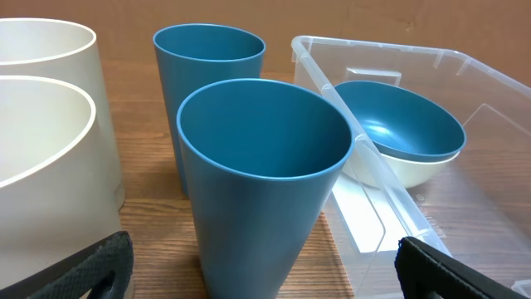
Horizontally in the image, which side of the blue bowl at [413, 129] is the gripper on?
Left
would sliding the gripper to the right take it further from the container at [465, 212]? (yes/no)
No
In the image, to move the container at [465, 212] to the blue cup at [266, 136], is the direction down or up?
Up
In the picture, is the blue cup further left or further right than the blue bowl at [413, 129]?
Left
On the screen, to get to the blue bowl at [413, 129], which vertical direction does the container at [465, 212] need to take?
Up
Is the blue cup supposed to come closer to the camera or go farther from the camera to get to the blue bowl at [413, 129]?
Farther
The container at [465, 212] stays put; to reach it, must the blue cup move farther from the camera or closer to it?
Farther
